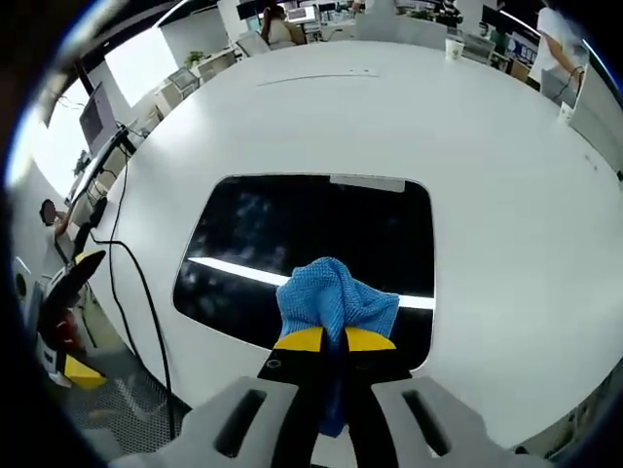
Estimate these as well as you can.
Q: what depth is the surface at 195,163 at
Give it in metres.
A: 0.261 metres
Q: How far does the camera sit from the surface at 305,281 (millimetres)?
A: 114 millimetres
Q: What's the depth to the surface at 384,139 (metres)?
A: 0.216 metres
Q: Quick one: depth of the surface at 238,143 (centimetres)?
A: 25.9 centimetres
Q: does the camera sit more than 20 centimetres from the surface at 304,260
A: no
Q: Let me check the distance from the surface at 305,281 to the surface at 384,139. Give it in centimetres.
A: 19.1 centimetres
